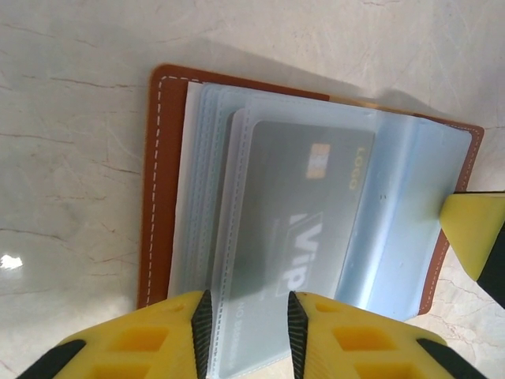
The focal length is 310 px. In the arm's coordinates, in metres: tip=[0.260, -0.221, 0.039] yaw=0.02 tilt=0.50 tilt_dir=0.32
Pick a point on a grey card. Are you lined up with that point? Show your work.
Grey card: pixel (304, 214)
Where the gripper would land: (239, 293)
Offset right in the image ≈ 0.025 m
Offset up in the image ≈ 0.022 m
Image right, in the arm's axes = (cos(yaw), sin(yaw)) = (cos(0.02), sin(0.02)) = (1.000, 0.020)
Image up, in the arm's axes = (-sin(yaw), cos(yaw)) = (-0.020, 1.000)
Move = offset right * image right + offset up * image up = 0.025 * (1.000, 0.020) + 0.022 * (-0.020, 1.000) = (0.025, 0.022) m
Target = tip + move = (0.260, -0.221) + (0.025, 0.022) = (0.285, -0.199) m
Length of the move = sqrt(0.025^2 + 0.022^2) = 0.033 m
Lined up (within 0.02 m)? 0.033 >= 0.02, so no
